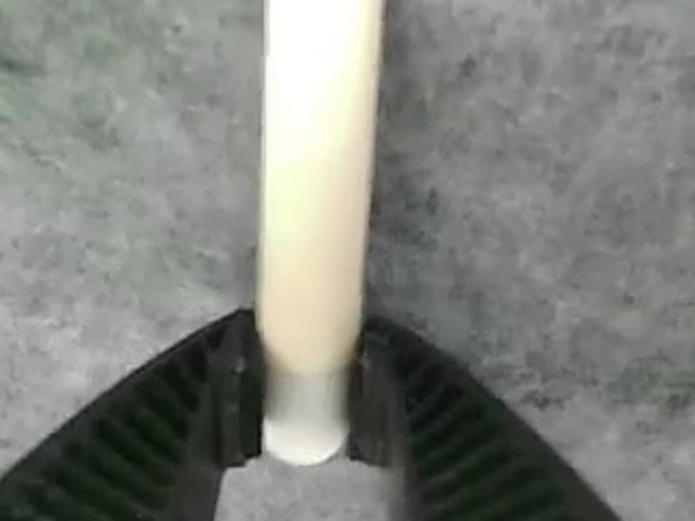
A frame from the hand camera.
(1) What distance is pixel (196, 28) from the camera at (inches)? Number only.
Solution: 4.7
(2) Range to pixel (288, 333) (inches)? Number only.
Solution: 4.8
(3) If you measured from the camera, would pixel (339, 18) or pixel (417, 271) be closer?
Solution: pixel (339, 18)
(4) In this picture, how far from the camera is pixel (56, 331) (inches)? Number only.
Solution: 5.3
